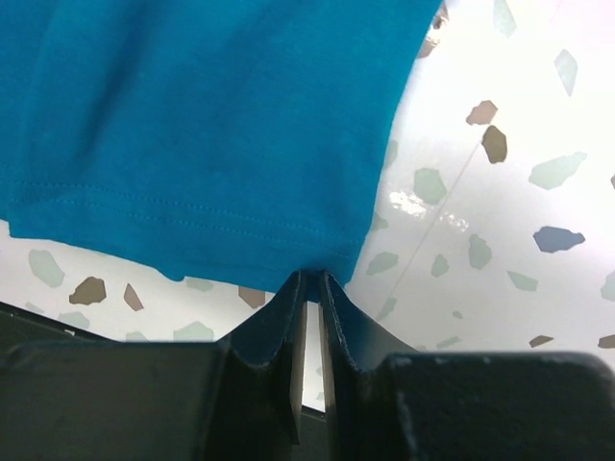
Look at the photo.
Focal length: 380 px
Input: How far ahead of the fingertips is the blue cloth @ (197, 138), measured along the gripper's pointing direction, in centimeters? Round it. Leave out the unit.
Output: 3
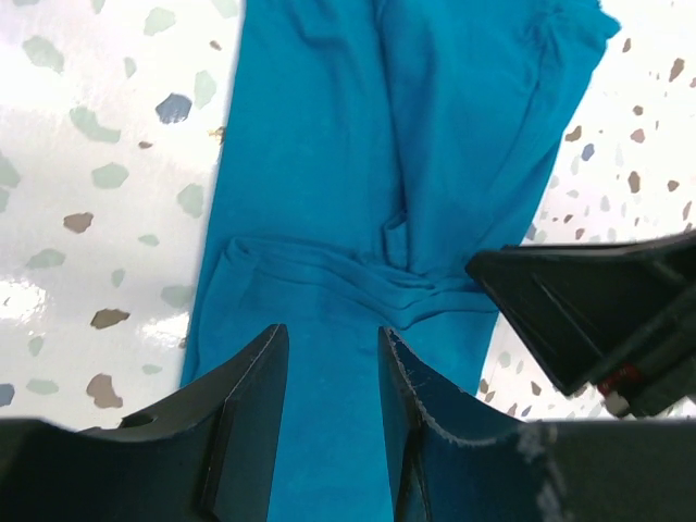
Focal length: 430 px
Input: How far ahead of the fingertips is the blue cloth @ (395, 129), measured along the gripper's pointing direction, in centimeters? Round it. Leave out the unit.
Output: 13
